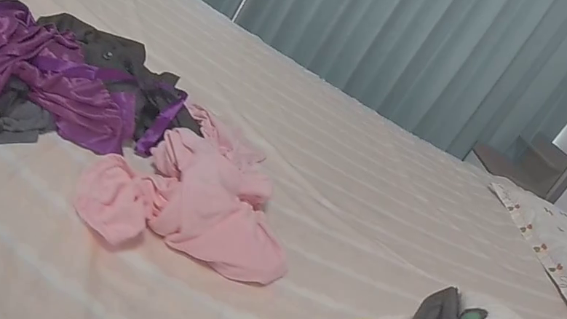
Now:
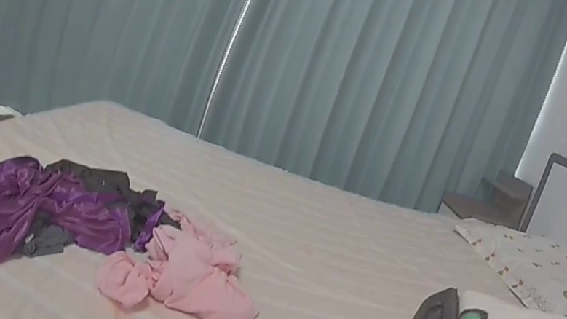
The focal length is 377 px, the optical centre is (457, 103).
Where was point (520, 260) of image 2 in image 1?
[560, 241]
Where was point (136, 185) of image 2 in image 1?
[153, 64]
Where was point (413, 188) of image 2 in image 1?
[450, 129]
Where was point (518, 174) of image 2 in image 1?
[557, 141]
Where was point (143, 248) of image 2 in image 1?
[146, 152]
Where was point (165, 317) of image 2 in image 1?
[164, 264]
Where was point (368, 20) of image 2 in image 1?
out of view
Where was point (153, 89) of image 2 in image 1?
out of view
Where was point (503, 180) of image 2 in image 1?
[540, 143]
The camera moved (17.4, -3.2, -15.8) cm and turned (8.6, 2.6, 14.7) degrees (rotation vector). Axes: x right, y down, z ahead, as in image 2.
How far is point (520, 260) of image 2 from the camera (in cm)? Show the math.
Match in image 1: (560, 241)
Lens distortion: too large to triangulate
Depth by eye ≈ 119.9 cm
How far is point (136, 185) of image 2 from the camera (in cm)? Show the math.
Match in image 1: (153, 64)
Lens distortion: too large to triangulate
Depth by eye ≈ 74.8 cm
